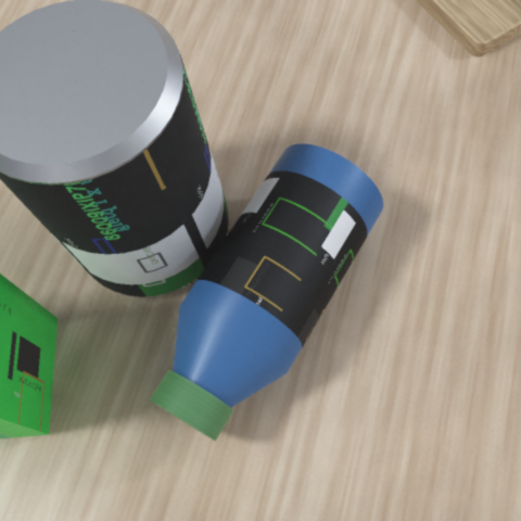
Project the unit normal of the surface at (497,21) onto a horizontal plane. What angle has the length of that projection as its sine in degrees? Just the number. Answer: 0
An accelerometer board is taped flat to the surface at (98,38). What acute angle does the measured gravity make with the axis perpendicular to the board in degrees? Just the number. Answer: 0
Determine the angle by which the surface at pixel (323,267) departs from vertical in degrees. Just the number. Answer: 38
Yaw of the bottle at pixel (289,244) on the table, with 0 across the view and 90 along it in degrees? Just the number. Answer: 59
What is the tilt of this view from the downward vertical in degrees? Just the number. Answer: 24
